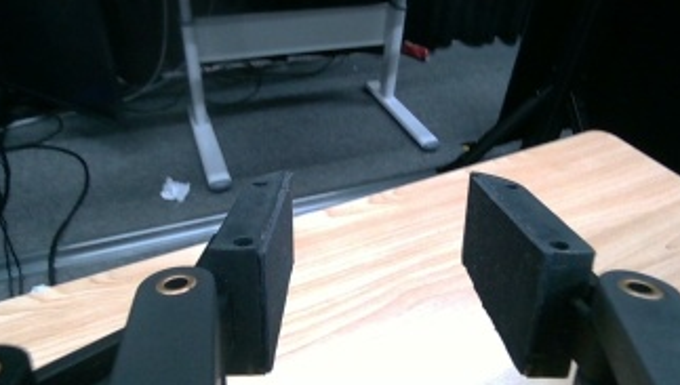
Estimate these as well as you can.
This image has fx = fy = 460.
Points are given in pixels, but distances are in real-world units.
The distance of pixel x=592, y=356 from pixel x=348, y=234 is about 0.4 m.
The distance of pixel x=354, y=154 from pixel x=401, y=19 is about 0.5 m.
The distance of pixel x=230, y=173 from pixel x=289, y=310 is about 1.2 m.
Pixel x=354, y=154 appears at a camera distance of 1.6 m.
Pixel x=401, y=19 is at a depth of 1.7 m.
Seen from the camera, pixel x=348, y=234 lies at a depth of 0.4 m.
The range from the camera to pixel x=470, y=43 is 2.4 m.
